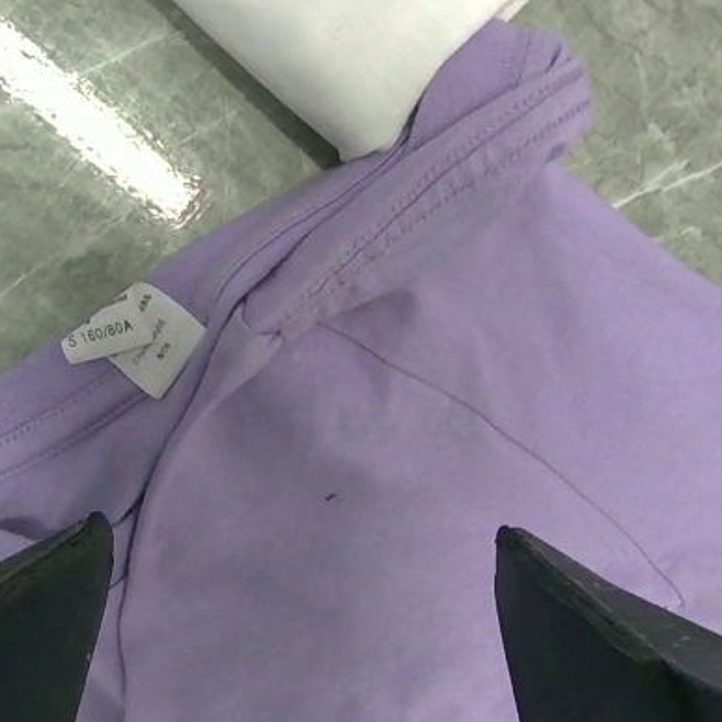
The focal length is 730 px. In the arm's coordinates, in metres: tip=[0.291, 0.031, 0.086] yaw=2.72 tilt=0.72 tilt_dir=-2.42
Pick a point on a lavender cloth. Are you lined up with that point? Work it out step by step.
Lavender cloth: pixel (450, 353)
Where the gripper would land if lowered straight down: (227, 455)
Error right in the picture ≈ 0.071 m
Error up in the picture ≈ 0.029 m
Picture right, in the arm's axes = (cos(yaw), sin(yaw)) = (cos(2.72), sin(2.72)) = (-0.912, 0.409)
Picture up, in the arm's axes = (-sin(yaw), cos(yaw)) = (-0.409, -0.912)
Move = error right · picture right + error up · picture up = 0.071 · (-0.912, 0.409) + 0.029 · (-0.409, -0.912) = (-0.077, 0.003) m
New position = tip + move = (0.291, 0.031) + (-0.077, 0.003) = (0.214, 0.034) m
Length of the move = √((-0.077)² + 0.003²) = 0.077 m
Lined up (within 0.02 m)? 0.077 ≥ 0.02, so no
